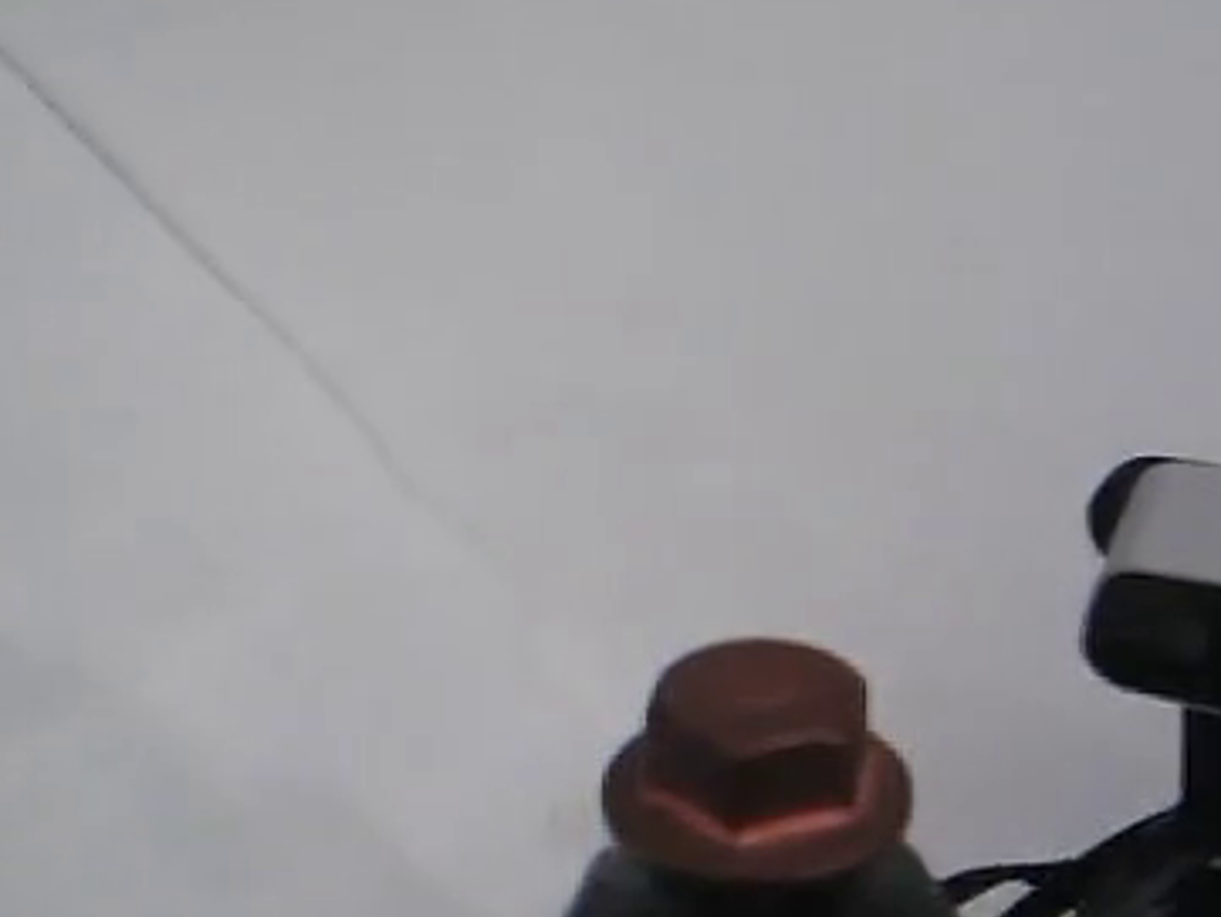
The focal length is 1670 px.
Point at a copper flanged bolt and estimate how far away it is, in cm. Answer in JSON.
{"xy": [755, 776], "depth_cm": 9.9}
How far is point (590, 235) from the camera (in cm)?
66.8
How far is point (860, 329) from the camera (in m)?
0.642
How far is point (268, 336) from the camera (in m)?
0.739
